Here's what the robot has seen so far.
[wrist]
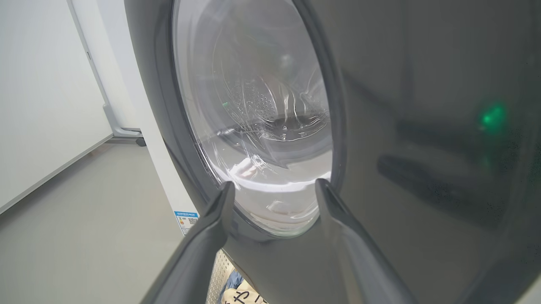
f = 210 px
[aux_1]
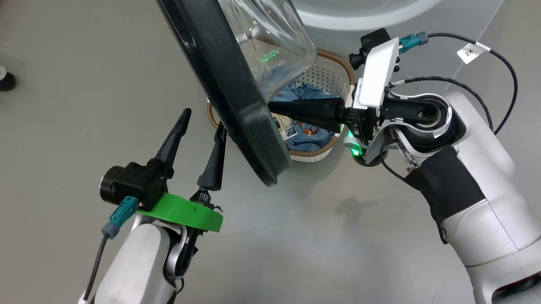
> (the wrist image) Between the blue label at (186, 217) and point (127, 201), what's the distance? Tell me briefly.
Roughly 392 mm in a straight line.
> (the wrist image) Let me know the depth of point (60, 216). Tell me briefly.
Maybe 748 mm.
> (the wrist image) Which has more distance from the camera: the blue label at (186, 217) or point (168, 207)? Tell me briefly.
Looks like point (168, 207).
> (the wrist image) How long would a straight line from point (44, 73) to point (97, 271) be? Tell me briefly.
Straight line: 798 mm.
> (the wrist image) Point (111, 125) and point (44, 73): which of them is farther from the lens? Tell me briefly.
Point (111, 125), by depth.
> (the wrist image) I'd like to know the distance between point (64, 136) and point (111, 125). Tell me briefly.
About 256 mm.
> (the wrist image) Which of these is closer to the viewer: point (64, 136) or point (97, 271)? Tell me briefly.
That would be point (97, 271).
